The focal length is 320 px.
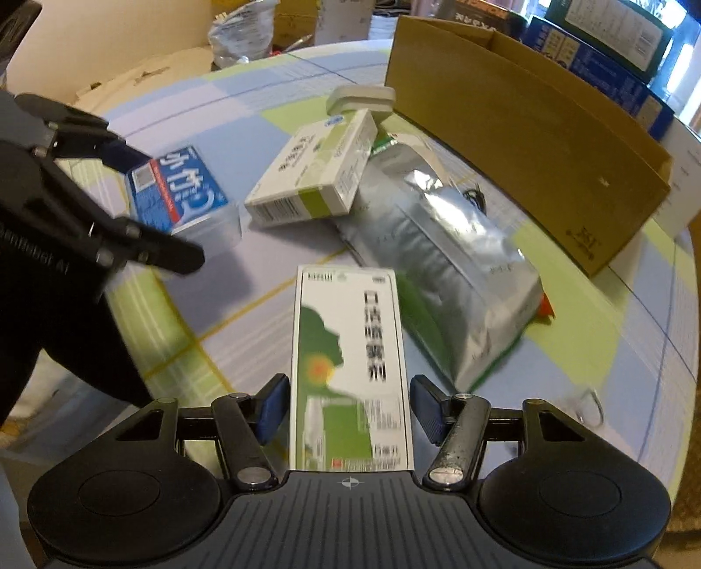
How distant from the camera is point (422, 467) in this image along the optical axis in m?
0.141

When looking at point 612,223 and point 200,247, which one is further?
point 612,223

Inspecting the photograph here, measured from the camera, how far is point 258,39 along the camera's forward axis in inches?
33.85

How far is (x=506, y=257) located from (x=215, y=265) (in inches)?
7.23

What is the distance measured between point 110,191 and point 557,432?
1.109 feet

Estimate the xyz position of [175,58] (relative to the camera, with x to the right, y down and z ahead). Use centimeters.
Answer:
(-78.1, -110.5, 101.1)

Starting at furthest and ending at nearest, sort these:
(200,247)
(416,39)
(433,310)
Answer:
1. (416,39)
2. (433,310)
3. (200,247)

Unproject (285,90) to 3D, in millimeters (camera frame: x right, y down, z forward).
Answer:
(-81, -275, 354)

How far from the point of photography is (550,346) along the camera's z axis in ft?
0.698

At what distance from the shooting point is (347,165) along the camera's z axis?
20.2 centimetres

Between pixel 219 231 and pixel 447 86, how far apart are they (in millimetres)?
279

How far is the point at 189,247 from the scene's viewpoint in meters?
0.149

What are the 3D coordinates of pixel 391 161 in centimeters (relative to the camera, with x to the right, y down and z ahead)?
(3.0, -10.0, 21.4)

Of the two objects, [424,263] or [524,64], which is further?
[524,64]

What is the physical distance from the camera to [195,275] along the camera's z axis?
0.198 metres

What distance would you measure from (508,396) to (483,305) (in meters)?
0.070

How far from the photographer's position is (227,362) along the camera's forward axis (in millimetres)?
175

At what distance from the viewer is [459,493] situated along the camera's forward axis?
2.12 inches

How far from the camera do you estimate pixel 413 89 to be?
0.314 meters

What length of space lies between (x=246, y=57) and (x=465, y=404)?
4.094 feet

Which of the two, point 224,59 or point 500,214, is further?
point 224,59

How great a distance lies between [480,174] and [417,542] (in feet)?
1.142

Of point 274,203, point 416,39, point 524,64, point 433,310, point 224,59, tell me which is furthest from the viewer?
point 224,59
